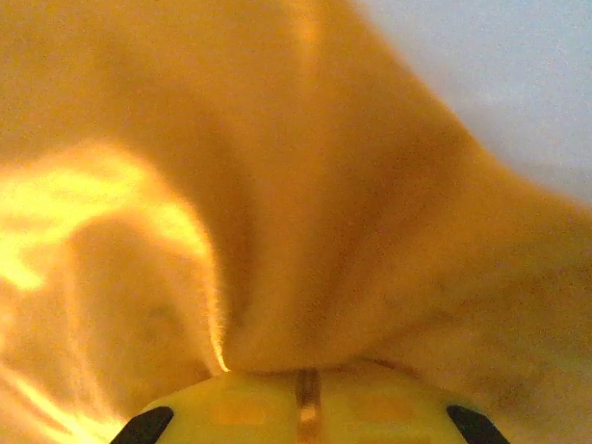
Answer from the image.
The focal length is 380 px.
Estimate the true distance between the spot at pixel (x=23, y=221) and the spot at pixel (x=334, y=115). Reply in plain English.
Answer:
The distance is about 7.6 centimeters.
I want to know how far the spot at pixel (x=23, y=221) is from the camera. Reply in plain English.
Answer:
The spot at pixel (x=23, y=221) sits about 8.9 centimeters away.
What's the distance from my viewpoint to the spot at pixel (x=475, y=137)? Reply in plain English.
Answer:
Roughly 7.2 centimeters from the viewpoint.
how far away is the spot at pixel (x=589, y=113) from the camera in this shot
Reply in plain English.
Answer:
It's about 6.8 centimeters away.
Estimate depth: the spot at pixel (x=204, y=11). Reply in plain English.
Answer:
Approximately 7.3 centimeters.
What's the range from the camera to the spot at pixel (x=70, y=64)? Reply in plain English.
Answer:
8.0 centimeters or so.
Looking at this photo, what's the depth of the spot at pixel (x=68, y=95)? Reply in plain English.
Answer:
Depth: 8.2 centimeters.
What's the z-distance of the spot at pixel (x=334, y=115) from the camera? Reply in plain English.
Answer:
The spot at pixel (x=334, y=115) sits about 7.5 centimeters away.
